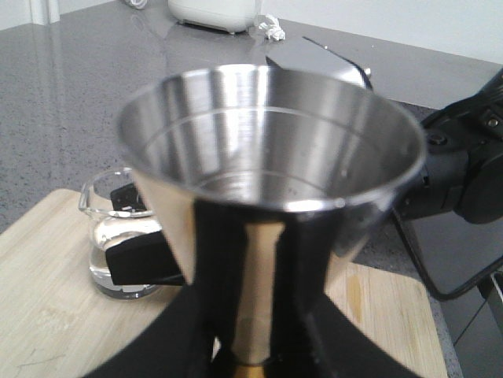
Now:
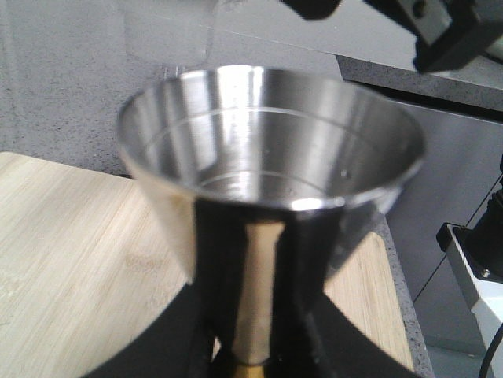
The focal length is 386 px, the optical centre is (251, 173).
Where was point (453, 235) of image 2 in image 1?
[495, 282]
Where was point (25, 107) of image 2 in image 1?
[79, 145]
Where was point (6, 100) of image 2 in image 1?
[62, 138]
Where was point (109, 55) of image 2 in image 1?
hidden
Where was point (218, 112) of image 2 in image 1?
moved
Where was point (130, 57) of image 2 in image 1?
hidden
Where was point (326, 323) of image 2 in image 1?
on the gripper
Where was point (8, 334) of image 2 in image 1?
[64, 366]
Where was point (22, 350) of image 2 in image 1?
out of view
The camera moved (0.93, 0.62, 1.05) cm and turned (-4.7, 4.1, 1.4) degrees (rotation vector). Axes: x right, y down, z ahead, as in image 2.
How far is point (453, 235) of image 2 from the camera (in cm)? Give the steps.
In image 1: (495, 282)
Lens distortion: small
Without the rotation = (495, 282) rotated by (4.7, -4.1, -1.4) degrees = (456, 240)
Disparity in y = 240 - 235 = 5 px, too small to triangulate
Depth by eye ~ 45.9 cm
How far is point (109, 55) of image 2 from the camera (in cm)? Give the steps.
In image 1: hidden, so can't triangulate
Depth by eye ~ 49.3 cm
